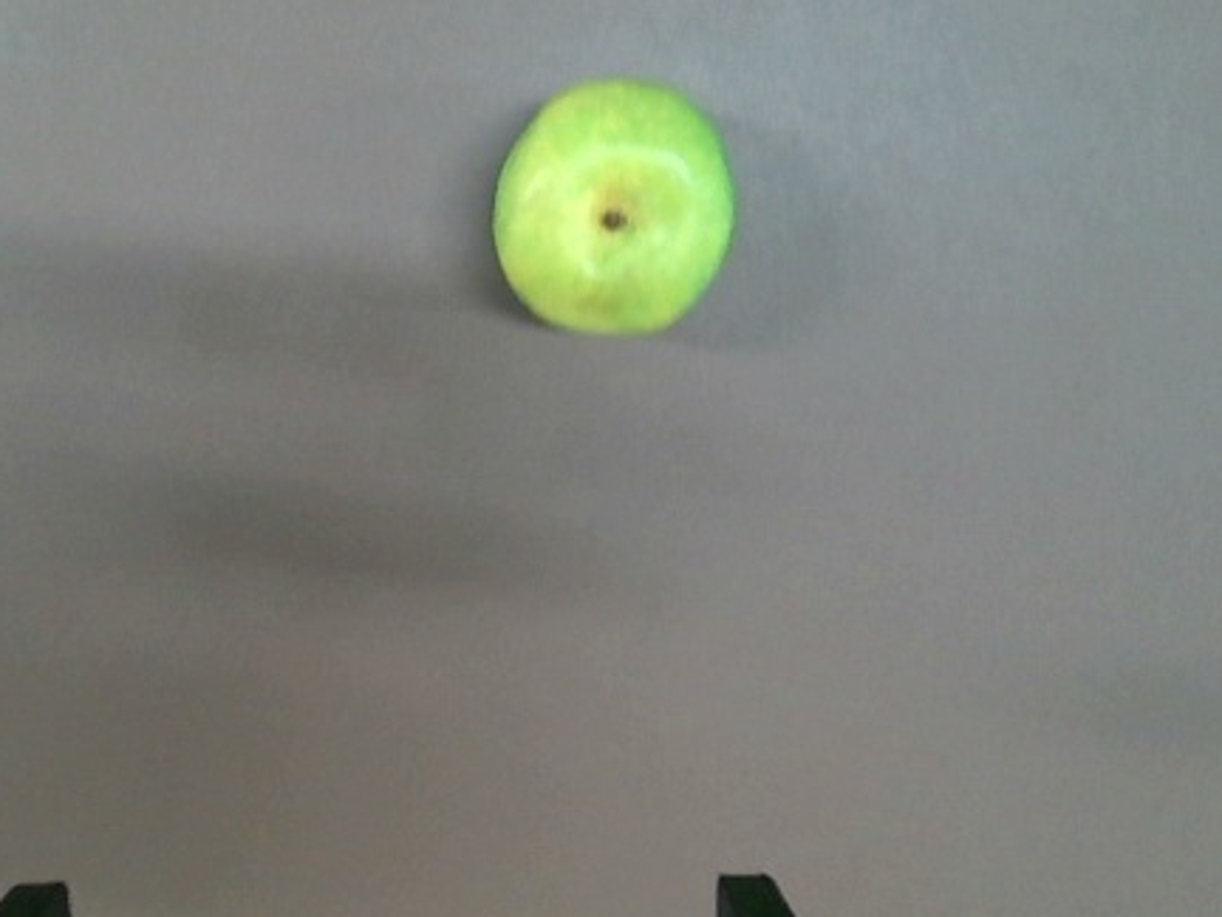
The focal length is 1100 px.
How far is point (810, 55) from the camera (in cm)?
36.6
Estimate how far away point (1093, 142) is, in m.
0.364
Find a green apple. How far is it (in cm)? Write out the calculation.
Location: (615, 210)
Endpoints: (615, 80), (615, 332)
Size in the image = 332 − 80 = 252 px
Physical size ≈ 7.6 cm
Depth = focal length × physical size / size in the image = 1100 × 7.6 / 252 = 33.2 cm
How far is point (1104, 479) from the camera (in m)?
0.395
